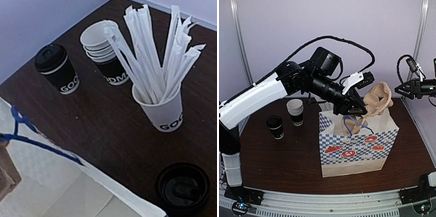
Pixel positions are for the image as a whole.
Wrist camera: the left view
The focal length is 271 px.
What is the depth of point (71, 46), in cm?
83.4
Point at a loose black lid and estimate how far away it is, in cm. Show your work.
Pixel: (182, 187)
Edge pixels: (155, 189), (210, 189)
Size in pixels = 210 - 155 = 55 px
Actual size ~ 8.8 cm
Distance from the camera = focal length * actual size / size in pixels = 271 * 8.8 / 55 = 43.4 cm
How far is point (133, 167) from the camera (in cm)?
51.0
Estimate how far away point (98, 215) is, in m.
0.453
